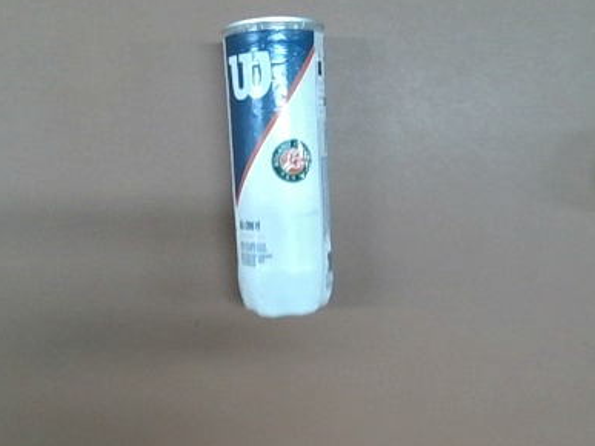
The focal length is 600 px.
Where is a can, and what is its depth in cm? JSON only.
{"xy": [275, 53], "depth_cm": 40.1}
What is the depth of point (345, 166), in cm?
49.1
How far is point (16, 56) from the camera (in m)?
0.47
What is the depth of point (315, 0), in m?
0.46
